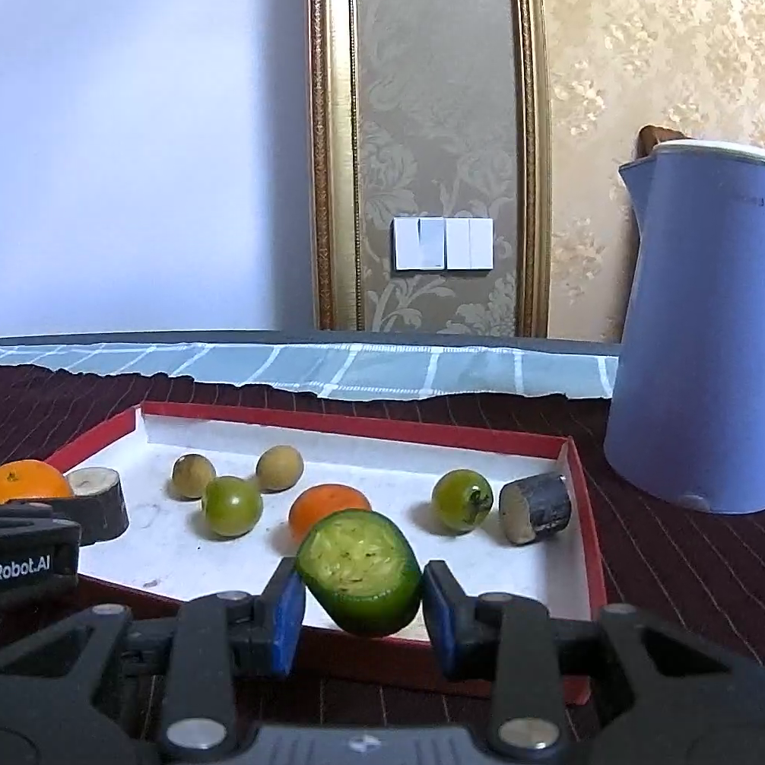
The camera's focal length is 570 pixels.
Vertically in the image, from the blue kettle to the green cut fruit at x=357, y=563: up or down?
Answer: Down
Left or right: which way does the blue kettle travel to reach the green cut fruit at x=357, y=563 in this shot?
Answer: Left
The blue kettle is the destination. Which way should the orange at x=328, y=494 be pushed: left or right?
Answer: Right
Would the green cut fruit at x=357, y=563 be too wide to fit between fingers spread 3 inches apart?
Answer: No
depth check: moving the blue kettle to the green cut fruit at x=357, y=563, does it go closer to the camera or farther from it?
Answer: Closer
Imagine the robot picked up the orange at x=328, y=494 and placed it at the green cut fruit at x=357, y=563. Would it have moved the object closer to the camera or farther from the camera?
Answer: Closer
